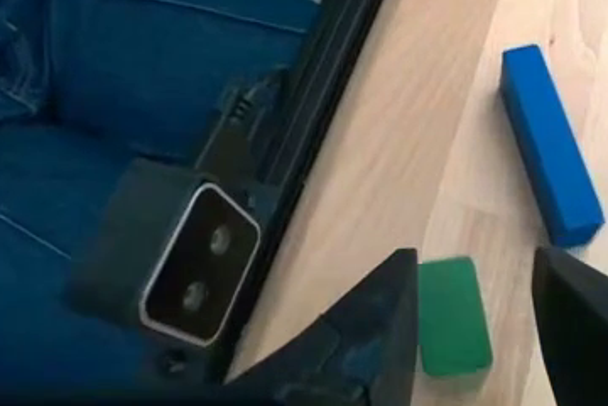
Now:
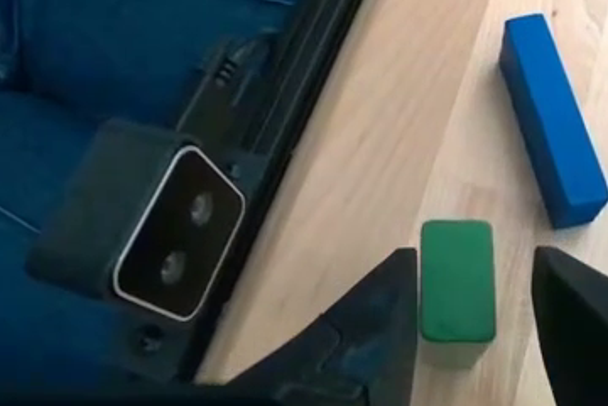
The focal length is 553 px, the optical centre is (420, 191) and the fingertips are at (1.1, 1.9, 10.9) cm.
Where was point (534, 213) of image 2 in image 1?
[535, 234]
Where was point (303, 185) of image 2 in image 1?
[315, 210]
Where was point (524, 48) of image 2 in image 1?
[520, 78]
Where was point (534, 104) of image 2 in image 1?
[531, 131]
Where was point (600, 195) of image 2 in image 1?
[595, 218]
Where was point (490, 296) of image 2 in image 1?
[485, 328]
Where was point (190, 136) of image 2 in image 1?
[207, 174]
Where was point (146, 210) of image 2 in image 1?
[169, 244]
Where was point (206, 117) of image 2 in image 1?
[223, 154]
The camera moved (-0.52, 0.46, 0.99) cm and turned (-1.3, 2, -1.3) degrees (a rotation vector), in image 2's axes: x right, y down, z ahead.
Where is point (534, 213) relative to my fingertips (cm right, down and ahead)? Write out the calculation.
In image 1: (535, 234)
Lens distortion: small
Corrected for the turn = (535, 234) rotated by (1.3, -2, 1.3) degrees = (514, 224)
Shift in x = 514 - 534 = -20 px
Pixels from centre = 514 - 420 = 94 px
Depth = (focal length × move right - pixels from centre × move ahead) / shift = (553 × (-0.52) - 94 × 0.99) / (-20) = (-287.56 - 93.06) / (-20) = -380.62 / (-20) = 19.0 cm
Right of the camera = (x - centre x) × depth / focal length = (534 - 420) × 19.0 / 553 = 3.9 cm
Down from the camera = (y - centre y) × depth / focal length = (213 - 191) × 19.0 / 553 = 0.8 cm
Offset = (right, down, depth) - fingertips = (3.9, 0.8, 19.0) - (1.1, 1.9, 10.9) = (2.8, -1.1, 8.1) cm
Would closing now pinch that exact spot? no
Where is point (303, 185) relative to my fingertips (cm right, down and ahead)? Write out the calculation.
In image 1: (315, 210)
Lens distortion: small, but there's too little parallax to triangulate reliably
Estimated depth ≈ 19.0 cm
Right of the camera = (x - centre x) × depth / focal length = (303 - 420) × 19.0 / 553 = -4.0 cm
Down from the camera = (y - centre y) × depth / focal length = (185 - 191) × 19.0 / 553 = -0.2 cm
Offset = (right, down, depth) - fingertips = (-4.0, -0.2, 19.0) - (1.1, 1.9, 10.9) = (-5.1, -2.1, 8.1) cm
Would closing now pinch that exact spot? no
